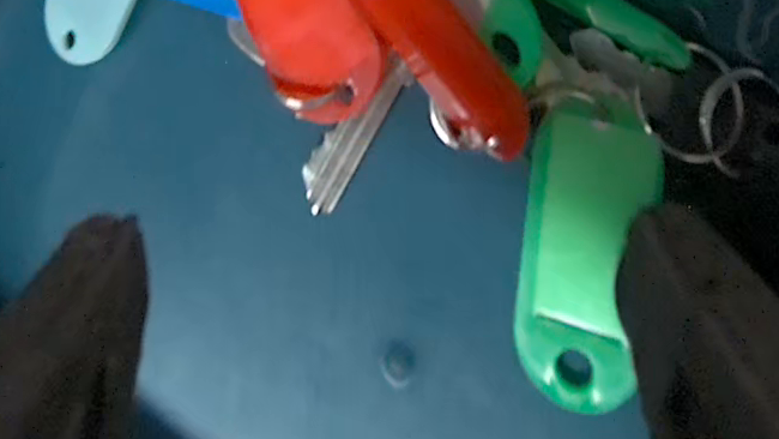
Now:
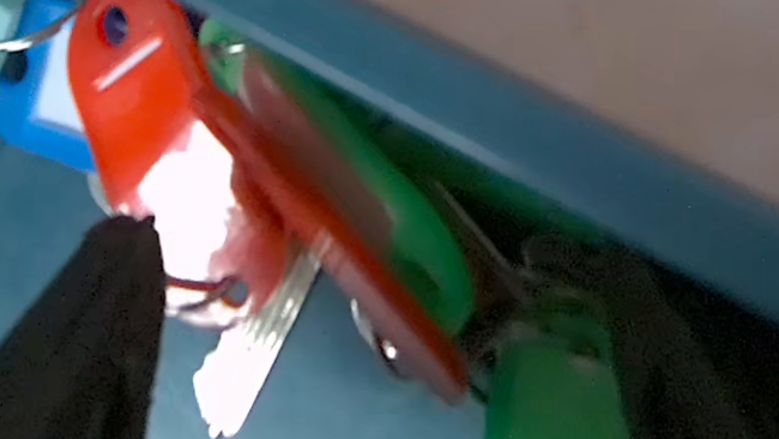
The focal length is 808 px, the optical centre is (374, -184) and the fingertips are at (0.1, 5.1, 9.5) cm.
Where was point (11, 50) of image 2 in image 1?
out of view
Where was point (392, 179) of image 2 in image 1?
out of view
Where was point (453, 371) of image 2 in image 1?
[508, 134]
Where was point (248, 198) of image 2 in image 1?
[356, 12]
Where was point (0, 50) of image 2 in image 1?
out of view
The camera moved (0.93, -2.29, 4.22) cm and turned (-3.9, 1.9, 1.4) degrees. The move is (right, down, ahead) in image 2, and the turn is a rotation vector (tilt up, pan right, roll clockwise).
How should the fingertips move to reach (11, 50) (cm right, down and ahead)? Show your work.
In image 1: out of view, so can't triangulate
Estimated depth ≈ 13.1 cm
Right of the camera ≈ -5.9 cm
Down from the camera ≈ 3.6 cm
From the fingertips = (right, down, depth) − fingertips = (-5.9, 3.6, 13.1) − (0.1, 5.1, 9.5) = (-6.0, -1.5, 3.6) cm
Between the fingers? no
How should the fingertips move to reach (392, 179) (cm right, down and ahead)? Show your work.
In image 1: out of view, so can't triangulate
Estimated depth ≈ 10.7 cm
Right of the camera ≈ 0.2 cm
Down from the camera ≈ 4.5 cm
From the fingertips = (right, down, depth) − fingertips = (0.2, 4.5, 10.7) − (0.1, 5.1, 9.5) = (0.1, -0.6, 1.2) cm
Between the fingers? maybe
